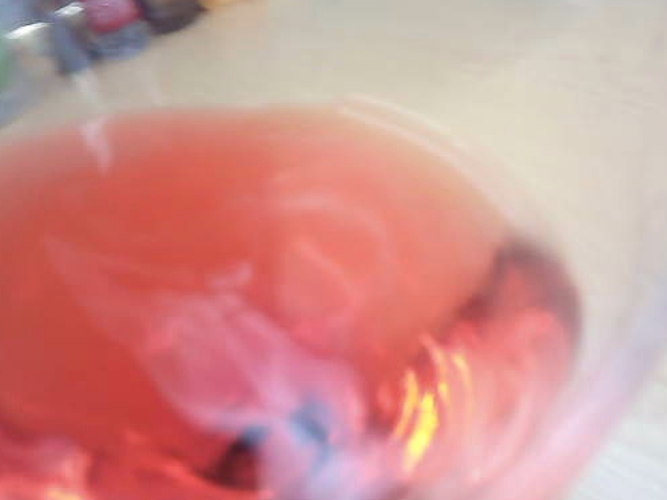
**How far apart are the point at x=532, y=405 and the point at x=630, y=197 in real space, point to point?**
15.0 cm

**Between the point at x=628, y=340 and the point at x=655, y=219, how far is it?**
8.5 cm

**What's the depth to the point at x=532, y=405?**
21.3 cm

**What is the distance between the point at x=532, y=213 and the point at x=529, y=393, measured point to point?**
12.2 cm

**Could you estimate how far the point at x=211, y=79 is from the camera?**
70.6 cm

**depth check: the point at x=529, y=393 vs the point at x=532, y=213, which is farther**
The point at x=532, y=213

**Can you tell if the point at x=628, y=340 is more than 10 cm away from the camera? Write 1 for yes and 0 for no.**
1

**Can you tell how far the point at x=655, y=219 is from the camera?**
28.8 cm

